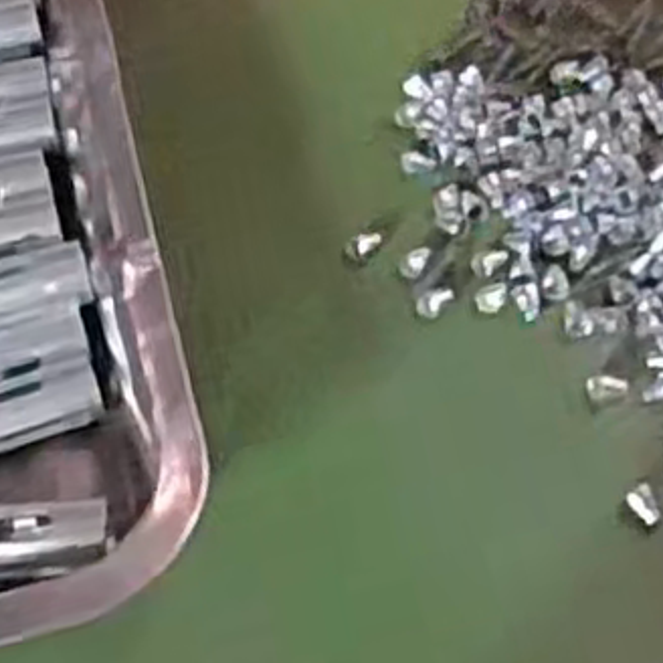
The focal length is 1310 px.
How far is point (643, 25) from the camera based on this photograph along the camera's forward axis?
418mm

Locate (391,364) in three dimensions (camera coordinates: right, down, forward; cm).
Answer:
(1.6, 0.9, 36.9)

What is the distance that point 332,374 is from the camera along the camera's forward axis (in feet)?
1.210

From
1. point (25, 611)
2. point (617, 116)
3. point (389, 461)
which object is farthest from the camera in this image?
point (617, 116)

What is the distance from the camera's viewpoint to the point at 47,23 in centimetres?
41.0

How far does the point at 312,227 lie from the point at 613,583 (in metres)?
0.131

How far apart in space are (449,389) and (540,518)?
4.2cm

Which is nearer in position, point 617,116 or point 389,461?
point 389,461

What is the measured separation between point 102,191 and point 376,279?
0.273 feet

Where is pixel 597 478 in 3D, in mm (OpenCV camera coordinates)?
(68, 37, 348)

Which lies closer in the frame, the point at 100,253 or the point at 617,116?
the point at 100,253

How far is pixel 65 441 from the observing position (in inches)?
13.84

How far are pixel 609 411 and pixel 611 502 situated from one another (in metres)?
0.026

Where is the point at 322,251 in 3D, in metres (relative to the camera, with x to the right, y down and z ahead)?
(-0.003, -0.024, 0.387)

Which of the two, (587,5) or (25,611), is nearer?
(25,611)

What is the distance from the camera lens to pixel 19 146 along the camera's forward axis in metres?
0.374

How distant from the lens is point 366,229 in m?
0.389

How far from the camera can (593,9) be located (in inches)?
16.54

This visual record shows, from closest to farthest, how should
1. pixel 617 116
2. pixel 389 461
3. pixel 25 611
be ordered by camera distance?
pixel 25 611
pixel 389 461
pixel 617 116

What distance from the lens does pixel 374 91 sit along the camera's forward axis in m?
0.413

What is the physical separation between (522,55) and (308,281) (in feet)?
0.342

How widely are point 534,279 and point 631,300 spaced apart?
27 mm

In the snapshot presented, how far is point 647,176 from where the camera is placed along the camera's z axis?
0.389 meters
